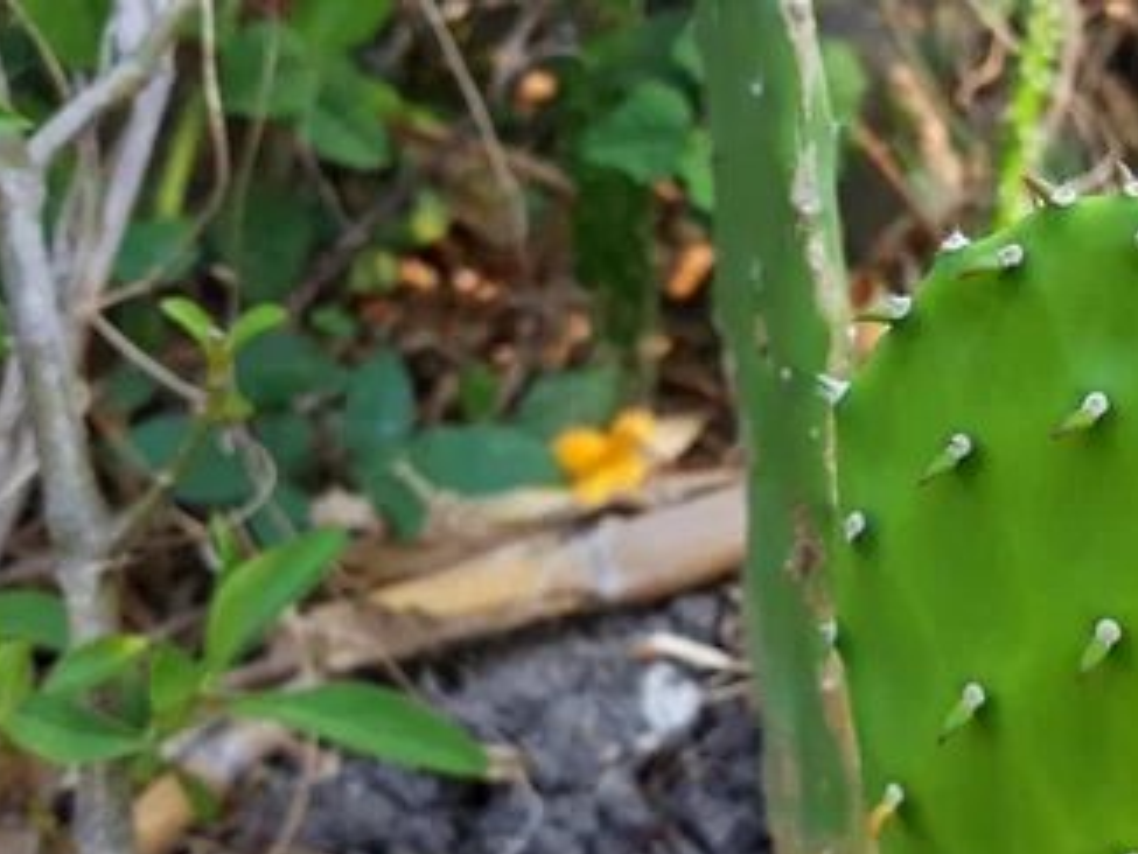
### Sanity check: how long is the green leaf seen at x=369, y=726 really?
[a] 2.2 cm
[b] 3.5 cm
[c] 5.4 cm
[d] 1.4 cm
[c]

### the depth at the green leaf seen at x=369, y=726?
[a] 65.3 cm
[b] 37.2 cm
[c] 114.8 cm
[a]

